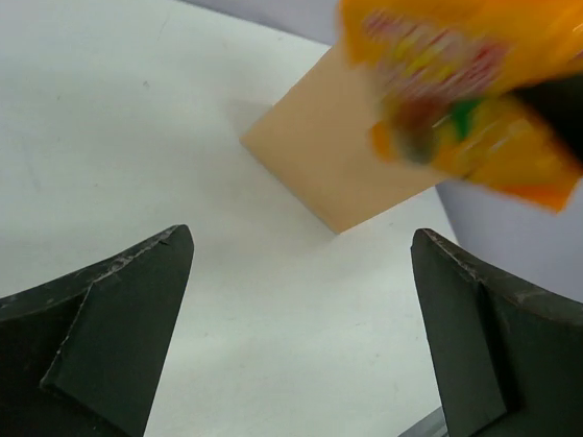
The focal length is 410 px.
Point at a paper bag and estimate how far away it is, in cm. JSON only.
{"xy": [333, 160], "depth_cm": 54.9}
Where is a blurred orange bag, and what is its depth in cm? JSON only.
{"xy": [479, 82], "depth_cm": 23.0}
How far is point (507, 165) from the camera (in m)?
0.26
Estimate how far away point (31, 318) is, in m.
0.07
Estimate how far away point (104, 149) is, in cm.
47.0
